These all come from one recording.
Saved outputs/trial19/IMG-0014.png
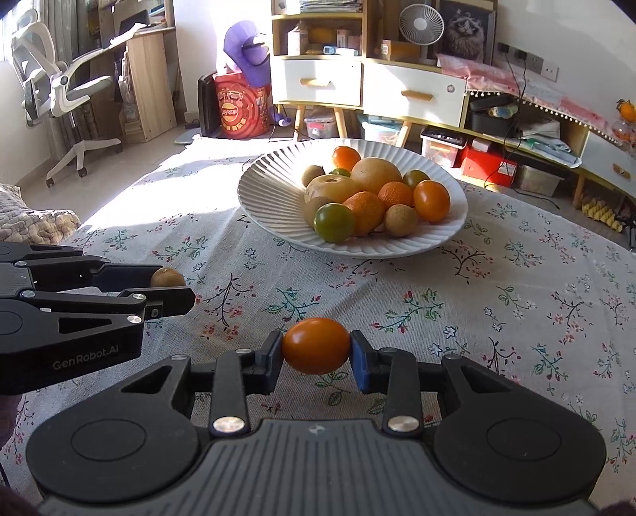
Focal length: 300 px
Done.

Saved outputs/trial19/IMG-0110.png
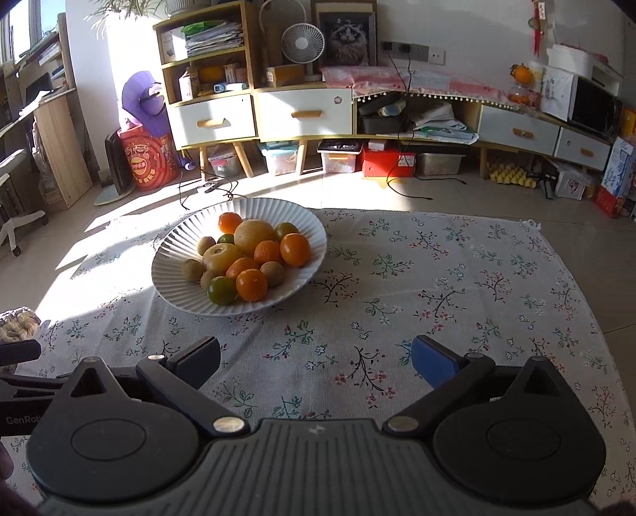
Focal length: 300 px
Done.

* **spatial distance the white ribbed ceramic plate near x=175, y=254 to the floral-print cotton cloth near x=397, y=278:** 27.0 cm
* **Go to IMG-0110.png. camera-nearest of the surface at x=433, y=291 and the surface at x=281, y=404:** The surface at x=281, y=404
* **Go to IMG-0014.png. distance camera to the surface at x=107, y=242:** 25.1 cm
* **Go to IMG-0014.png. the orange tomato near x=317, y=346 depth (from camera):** 12.0 cm
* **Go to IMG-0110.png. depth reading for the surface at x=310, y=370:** 24.8 cm
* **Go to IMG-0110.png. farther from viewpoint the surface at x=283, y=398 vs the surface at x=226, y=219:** The surface at x=226, y=219
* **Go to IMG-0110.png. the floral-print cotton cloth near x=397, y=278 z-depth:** 33.2 cm
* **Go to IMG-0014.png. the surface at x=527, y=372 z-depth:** 15.5 cm
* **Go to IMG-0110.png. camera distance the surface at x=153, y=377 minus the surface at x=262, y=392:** -16.8 cm
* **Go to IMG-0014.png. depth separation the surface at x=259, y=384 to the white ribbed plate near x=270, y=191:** 17.6 cm
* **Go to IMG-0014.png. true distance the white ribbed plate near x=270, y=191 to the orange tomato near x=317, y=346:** 18.6 cm
